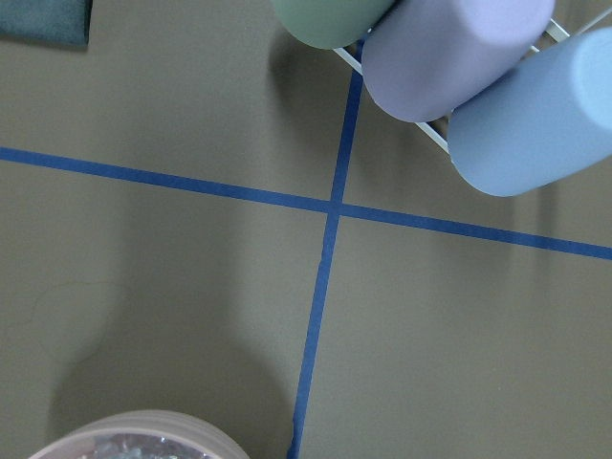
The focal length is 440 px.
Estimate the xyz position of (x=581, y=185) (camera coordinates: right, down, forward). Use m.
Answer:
(0.229, -0.036, 0.368)

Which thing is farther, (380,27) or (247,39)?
(247,39)

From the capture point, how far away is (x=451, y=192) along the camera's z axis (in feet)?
1.20

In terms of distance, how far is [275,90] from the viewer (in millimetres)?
357

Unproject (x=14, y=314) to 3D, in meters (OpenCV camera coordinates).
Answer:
(-0.239, 0.070, 0.360)

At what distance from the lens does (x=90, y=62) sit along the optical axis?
13.84 inches

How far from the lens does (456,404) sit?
1.228ft

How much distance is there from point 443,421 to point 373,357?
0.08 meters

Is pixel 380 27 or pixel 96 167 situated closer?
pixel 380 27

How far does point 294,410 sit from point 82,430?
0.16m

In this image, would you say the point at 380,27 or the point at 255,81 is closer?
the point at 380,27

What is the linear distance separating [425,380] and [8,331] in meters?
0.35

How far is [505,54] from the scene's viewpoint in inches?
8.42

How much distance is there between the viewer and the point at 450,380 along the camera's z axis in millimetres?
373

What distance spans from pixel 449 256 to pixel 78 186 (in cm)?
30.8

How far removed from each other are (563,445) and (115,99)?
474 mm

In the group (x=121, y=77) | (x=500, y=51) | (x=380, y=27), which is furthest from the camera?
(x=121, y=77)

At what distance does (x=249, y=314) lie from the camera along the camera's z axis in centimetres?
36.5

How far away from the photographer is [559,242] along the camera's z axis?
14.55 inches

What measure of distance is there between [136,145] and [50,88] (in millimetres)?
81

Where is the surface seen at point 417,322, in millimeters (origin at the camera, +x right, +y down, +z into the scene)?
(92, 79, 370)

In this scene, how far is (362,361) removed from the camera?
0.37 meters

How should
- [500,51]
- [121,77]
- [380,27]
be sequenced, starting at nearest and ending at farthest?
[500,51] < [380,27] < [121,77]
